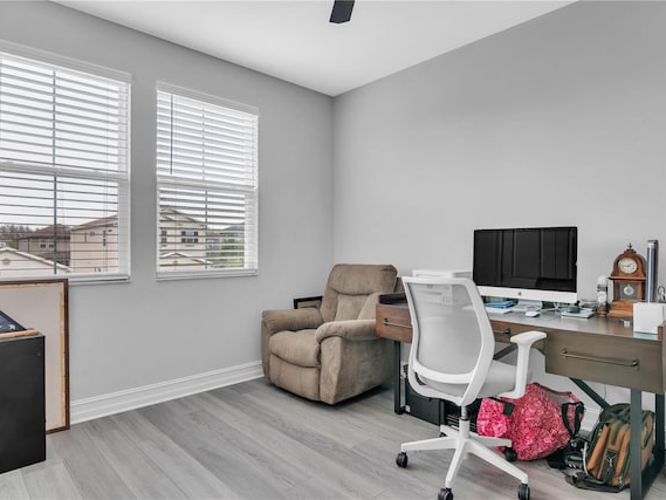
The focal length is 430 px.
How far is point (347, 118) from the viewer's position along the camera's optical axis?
14.0 ft

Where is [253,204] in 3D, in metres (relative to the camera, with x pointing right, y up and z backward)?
(-0.71, 0.41, -3.82)

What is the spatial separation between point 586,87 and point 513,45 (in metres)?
0.62

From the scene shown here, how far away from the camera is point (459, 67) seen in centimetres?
332

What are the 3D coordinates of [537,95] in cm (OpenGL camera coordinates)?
(138, 104, -289)

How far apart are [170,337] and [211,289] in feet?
1.58

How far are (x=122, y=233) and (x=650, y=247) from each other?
3.23m

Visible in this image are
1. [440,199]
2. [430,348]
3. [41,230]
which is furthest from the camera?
[440,199]

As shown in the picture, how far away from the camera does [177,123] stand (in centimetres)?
333

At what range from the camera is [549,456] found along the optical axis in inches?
91.1

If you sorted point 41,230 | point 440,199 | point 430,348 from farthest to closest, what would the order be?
point 440,199 → point 41,230 → point 430,348

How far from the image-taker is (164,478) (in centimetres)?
214

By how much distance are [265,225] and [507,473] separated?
2634 millimetres

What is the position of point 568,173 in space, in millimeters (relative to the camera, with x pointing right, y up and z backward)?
(1507, 488, -2754)

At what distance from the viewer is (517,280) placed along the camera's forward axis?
2610 mm

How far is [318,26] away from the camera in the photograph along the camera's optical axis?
2979 mm

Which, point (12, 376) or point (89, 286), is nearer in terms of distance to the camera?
point (12, 376)

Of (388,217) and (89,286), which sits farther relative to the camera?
(388,217)

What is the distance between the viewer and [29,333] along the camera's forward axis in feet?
8.02

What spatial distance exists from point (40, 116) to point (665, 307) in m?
3.58

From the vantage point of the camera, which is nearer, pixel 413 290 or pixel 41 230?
pixel 413 290

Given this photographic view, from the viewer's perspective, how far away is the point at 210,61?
3.48m

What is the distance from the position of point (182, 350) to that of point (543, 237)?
268 cm
